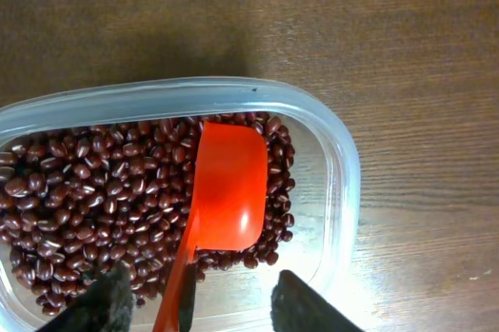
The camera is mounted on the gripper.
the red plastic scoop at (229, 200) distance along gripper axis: 27 millimetres
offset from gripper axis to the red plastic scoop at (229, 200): right by 8 millimetres and up by 14 millimetres
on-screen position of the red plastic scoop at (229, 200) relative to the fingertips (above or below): above
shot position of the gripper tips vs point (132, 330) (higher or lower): higher
